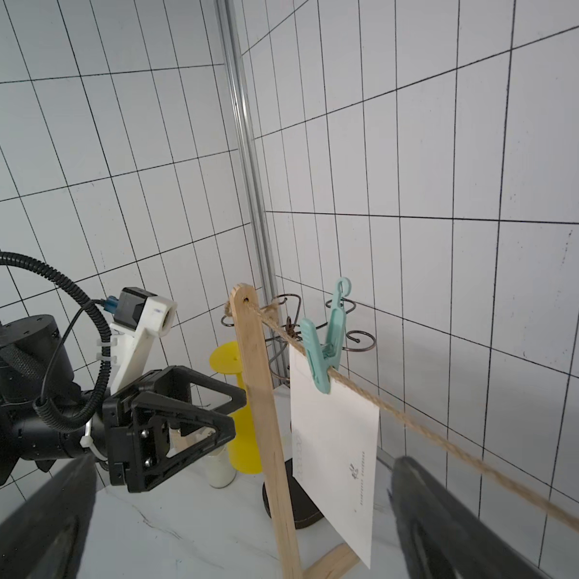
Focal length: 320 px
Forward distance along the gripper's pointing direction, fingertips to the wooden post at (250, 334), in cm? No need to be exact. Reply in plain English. Along the gripper's pointing direction, the wooden post at (250, 334) lies ahead of the fingertips by 23 cm.
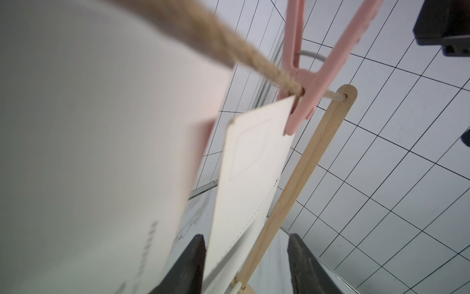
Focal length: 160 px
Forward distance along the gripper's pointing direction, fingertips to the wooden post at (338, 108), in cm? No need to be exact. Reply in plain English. Along the gripper's pointing direction, the wooden post at (338, 108) lies ahead of the fingertips by 17 cm.
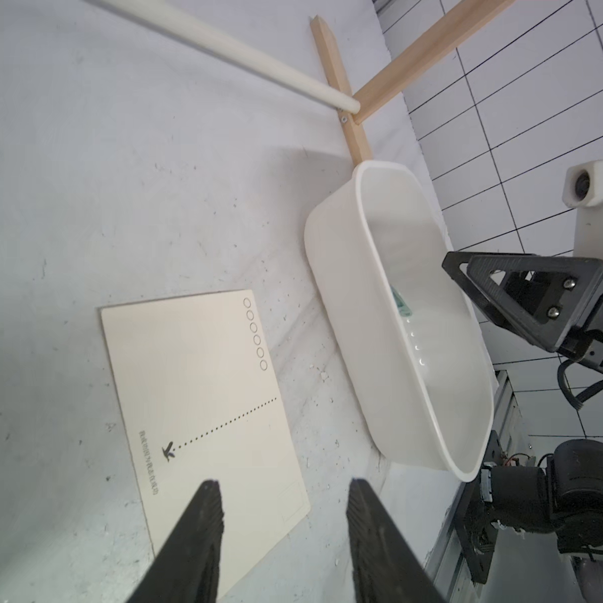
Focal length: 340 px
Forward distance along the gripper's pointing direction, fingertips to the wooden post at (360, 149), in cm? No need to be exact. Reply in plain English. Along the gripper's pointing direction, the wooden post at (360, 149) lies ahead of the fingertips by 35 cm.
